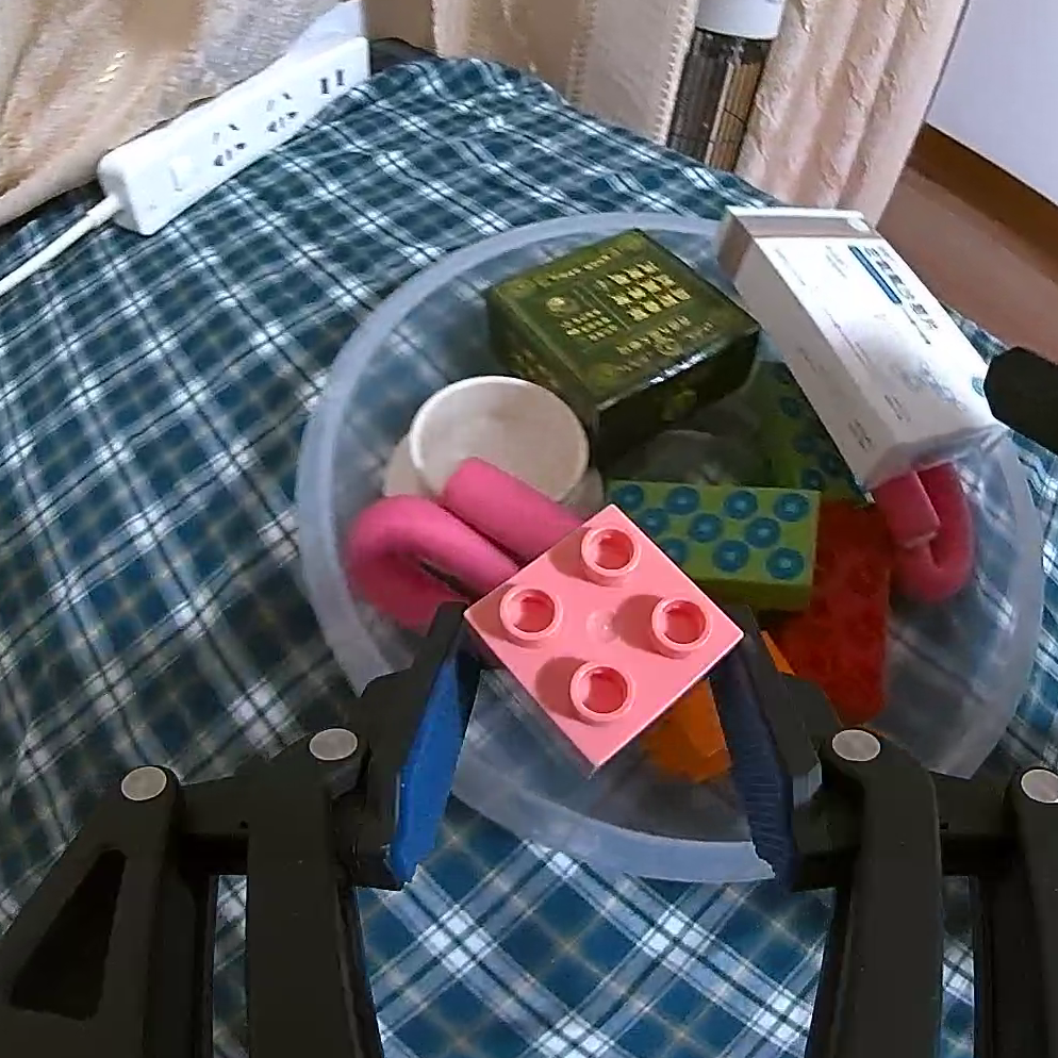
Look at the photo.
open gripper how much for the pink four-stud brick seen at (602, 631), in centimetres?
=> 3.1 cm
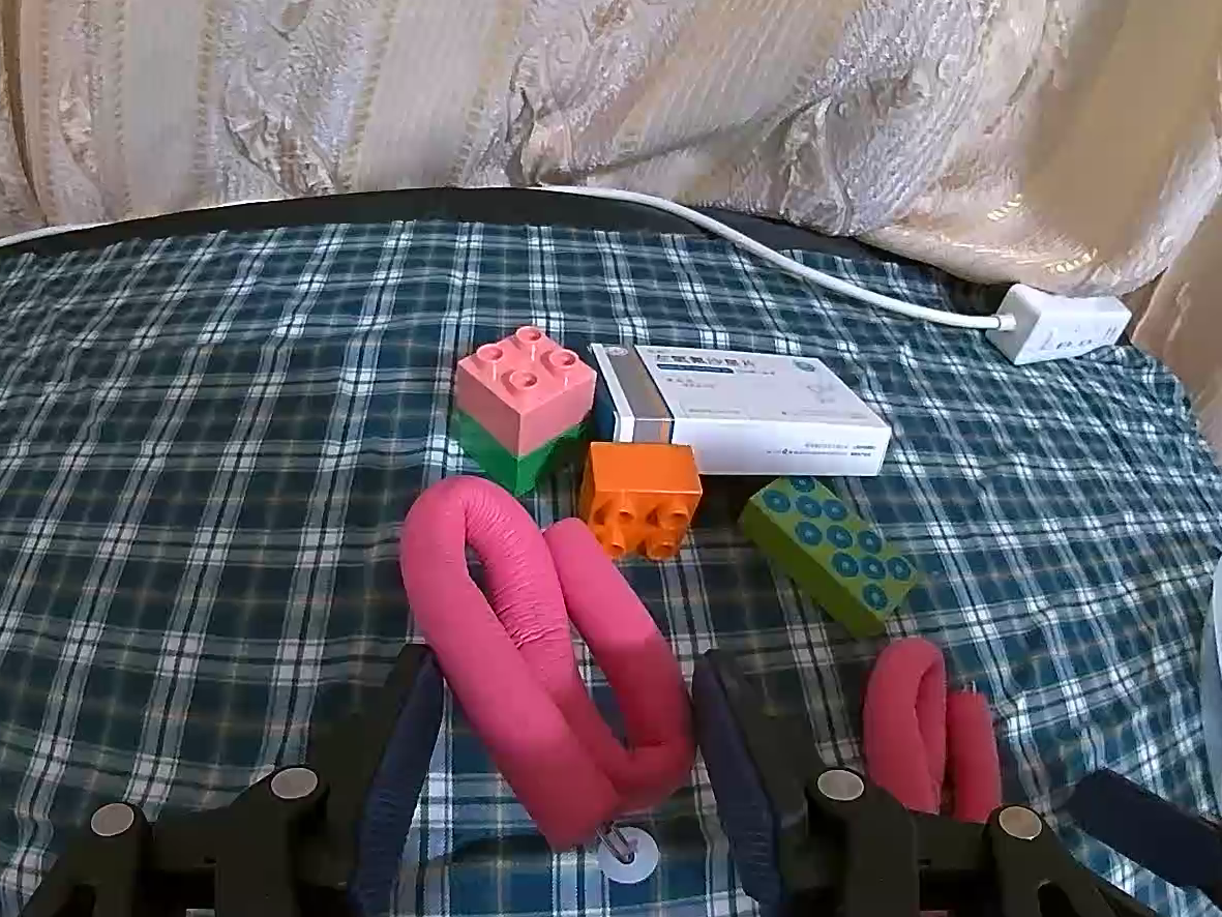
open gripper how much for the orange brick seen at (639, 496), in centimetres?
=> 3.4 cm
